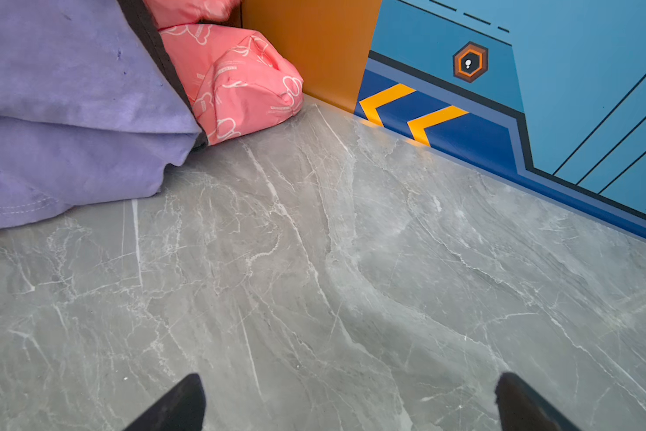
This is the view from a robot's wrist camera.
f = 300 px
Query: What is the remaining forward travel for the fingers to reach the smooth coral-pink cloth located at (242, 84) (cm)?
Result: 28.4 centimetres
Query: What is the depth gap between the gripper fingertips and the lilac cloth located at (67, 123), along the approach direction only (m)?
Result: 0.183 metres
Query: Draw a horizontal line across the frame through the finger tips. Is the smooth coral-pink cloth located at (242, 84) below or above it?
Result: above
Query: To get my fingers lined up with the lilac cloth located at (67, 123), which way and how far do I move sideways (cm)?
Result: left: 22.3 centimetres
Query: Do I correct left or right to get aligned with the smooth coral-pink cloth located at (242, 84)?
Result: left
